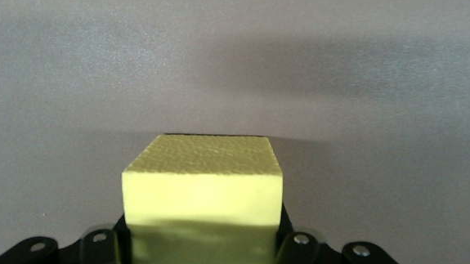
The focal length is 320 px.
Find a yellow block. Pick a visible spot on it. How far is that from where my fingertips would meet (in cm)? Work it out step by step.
Where the fingertips would meet: pixel (209, 218), depth ≈ 16.4 cm
Yellow block: pixel (203, 194), depth ≈ 12.0 cm
Ahead = object depth − fingertip depth = 12.0 − 16.4 = -4.4 cm
Right of the fingertips ≈ 0.1 cm
Down from the fingertips ≈ -2.6 cm
Straight-line distance = √(ahead² + right² + down²) = √((-4.4)² + 0.1² + (-2.6)²) = 5.1 cm
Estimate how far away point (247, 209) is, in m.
0.12
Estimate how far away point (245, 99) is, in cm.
17.3
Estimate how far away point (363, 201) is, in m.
0.18
